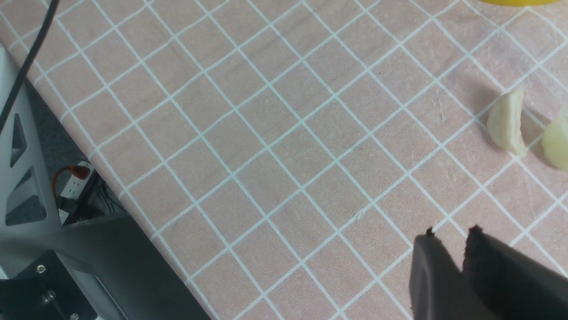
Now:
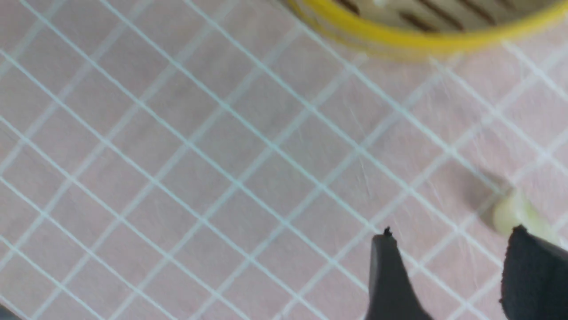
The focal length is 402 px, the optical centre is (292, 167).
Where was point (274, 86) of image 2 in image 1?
[374, 32]
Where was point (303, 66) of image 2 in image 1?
[397, 22]
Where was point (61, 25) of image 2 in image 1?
out of view
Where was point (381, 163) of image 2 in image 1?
[453, 94]
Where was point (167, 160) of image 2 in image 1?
[282, 73]
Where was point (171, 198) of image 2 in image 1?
[278, 102]
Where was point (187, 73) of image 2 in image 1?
[310, 17]
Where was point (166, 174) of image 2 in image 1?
[278, 84]
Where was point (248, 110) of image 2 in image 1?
[352, 46]
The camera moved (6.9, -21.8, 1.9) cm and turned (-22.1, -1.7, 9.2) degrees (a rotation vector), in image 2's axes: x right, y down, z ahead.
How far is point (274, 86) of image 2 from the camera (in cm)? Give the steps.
In image 1: (374, 32)
Lens distortion: small
Corrected for the turn = (374, 32) rotated by (22.1, 1.7, -9.2) degrees = (366, -197)
Parallax in y = -197 - 86 = -283 px
Pixels from centre = -197 - 167 = -364 px
Depth = (focal length * move down - pixels from centre * move ahead) / parallax = (402 * (-21.8) - (-364) * 1.9) / (-283) = (-8763.6 - (-691.6)) / (-283) = -8072 / (-283) = 28.5 cm
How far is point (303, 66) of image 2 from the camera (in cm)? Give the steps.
In image 1: (397, 22)
Lens distortion: small
Corrected for the turn = (397, 22) rotated by (22.1, 1.7, -9.2) degrees = (394, -219)
Parallax in y = -219 - 66 = -285 px
Pixels from centre = -219 - 167 = -386 px
Depth = (focal length * move down - pixels from centre * move ahead) / parallax = (402 * (-21.8) - (-386) * 1.9) / (-285) = (-8763.6 - (-733.4)) / (-285) = -8030.2 / (-285) = 28.2 cm
